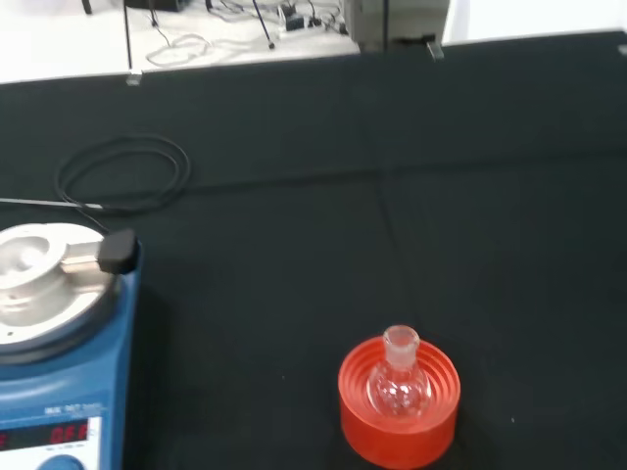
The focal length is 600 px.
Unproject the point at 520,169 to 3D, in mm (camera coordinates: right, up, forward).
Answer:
(256, 83, 755)

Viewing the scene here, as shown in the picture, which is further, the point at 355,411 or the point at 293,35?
the point at 293,35

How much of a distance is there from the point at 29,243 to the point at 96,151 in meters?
0.334

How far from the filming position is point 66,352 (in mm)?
495

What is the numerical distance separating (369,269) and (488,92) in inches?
16.36

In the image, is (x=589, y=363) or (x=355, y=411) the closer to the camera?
(x=355, y=411)

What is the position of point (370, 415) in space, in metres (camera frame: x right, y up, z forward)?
(0.042, -0.138, 0.461)

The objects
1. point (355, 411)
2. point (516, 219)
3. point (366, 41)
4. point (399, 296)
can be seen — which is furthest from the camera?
point (366, 41)

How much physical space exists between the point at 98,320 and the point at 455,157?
48.7 centimetres

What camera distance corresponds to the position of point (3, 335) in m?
0.476

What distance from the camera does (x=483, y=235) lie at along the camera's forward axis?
668 mm

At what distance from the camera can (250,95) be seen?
0.921 meters

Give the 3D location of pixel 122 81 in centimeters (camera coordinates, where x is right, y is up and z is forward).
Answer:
(-31.1, 24.9, 97.0)

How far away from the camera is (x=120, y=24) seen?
306.8 cm

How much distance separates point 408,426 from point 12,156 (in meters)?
0.660

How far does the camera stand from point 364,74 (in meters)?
0.957

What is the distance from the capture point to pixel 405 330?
452mm

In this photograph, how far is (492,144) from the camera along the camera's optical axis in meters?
0.798

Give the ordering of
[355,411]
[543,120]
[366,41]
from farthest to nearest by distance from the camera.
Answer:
1. [366,41]
2. [543,120]
3. [355,411]

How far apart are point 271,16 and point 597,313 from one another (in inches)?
112.25

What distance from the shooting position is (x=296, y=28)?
2991 millimetres

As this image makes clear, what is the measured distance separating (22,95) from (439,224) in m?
0.689

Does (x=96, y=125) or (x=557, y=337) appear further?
(x=96, y=125)
